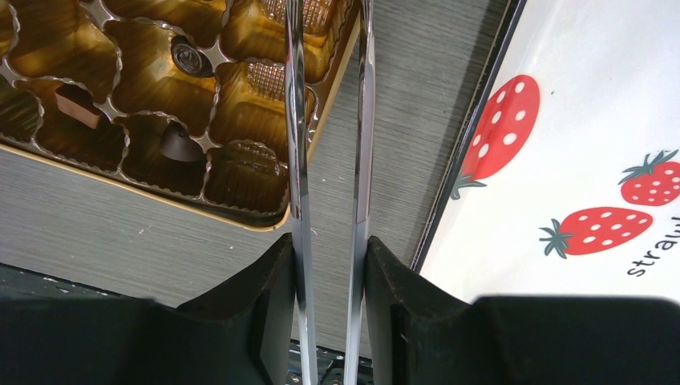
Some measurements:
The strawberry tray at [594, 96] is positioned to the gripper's right.
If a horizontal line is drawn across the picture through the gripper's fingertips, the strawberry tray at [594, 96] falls above it.
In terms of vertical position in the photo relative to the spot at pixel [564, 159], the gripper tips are further down.
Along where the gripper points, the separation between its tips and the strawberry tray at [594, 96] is 7cm.
